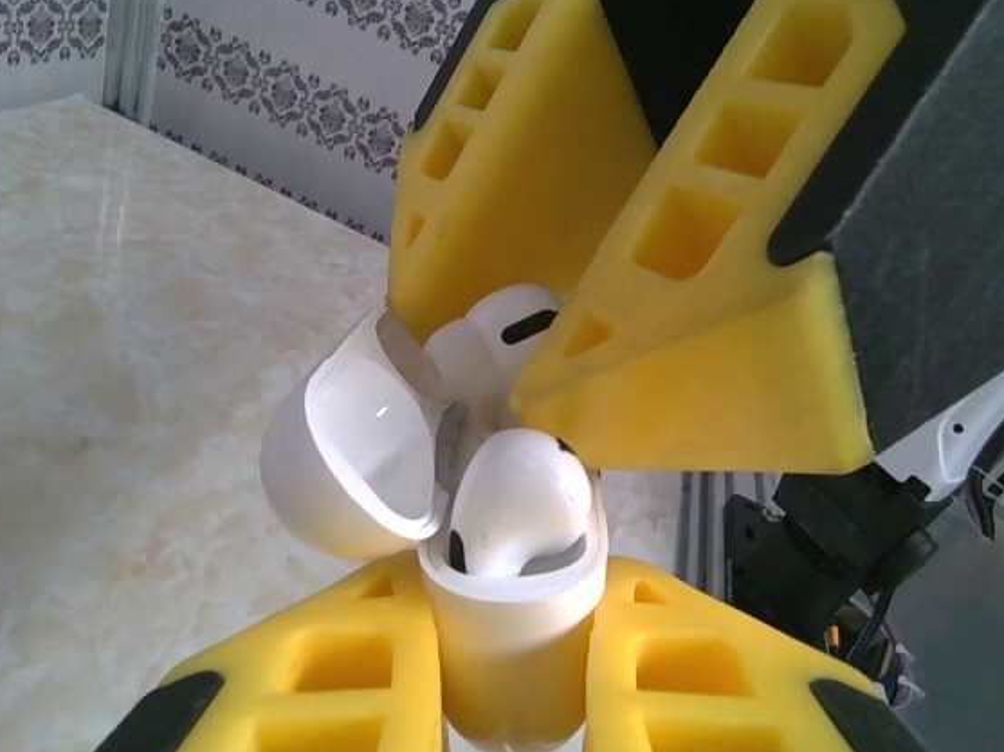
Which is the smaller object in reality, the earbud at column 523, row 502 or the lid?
The earbud
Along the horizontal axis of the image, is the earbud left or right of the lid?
Right
